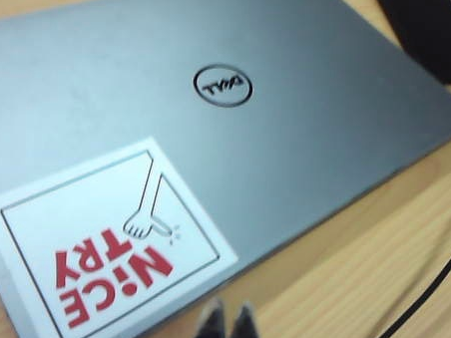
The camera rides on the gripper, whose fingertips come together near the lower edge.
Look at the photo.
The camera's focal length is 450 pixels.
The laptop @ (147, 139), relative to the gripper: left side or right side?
Left, as far as I can tell.
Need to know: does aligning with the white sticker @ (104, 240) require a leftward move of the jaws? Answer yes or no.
yes
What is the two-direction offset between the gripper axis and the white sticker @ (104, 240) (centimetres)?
Move the gripper 7.4 centimetres to the left and 6.9 centimetres down.
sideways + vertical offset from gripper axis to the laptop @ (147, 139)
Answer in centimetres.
The in-plane displacement from the gripper axis to the laptop @ (147, 139) amounts to 6.6 centimetres to the left and 4.7 centimetres down.
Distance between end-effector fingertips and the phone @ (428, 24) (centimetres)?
Around 40.2 centimetres to the phone @ (428, 24).
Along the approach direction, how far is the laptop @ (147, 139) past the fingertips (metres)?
Roughly 0.167 metres.
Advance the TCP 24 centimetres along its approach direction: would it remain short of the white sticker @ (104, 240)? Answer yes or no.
no
